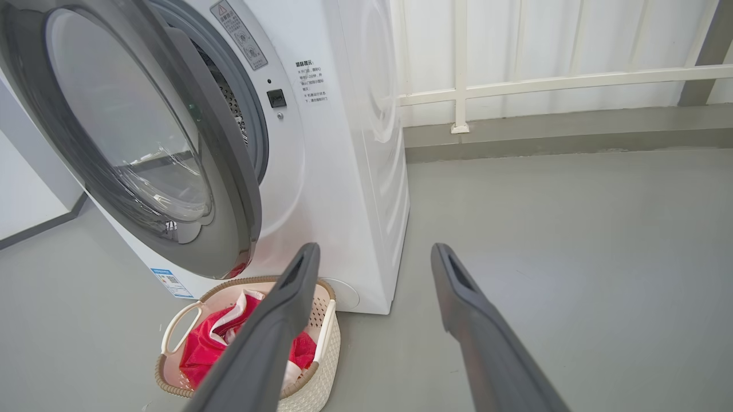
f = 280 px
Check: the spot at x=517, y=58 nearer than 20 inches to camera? no
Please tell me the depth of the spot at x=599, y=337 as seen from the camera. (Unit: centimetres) About 53.0 centimetres from the camera.
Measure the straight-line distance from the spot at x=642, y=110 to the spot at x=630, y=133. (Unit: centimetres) It comes to 28.6 centimetres.
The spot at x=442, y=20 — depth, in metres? 1.134 metres from the camera.
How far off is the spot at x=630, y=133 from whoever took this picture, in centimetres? Its depth is about 100.3 centimetres.
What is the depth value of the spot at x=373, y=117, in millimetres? It's roughly 503 millimetres from the lens.
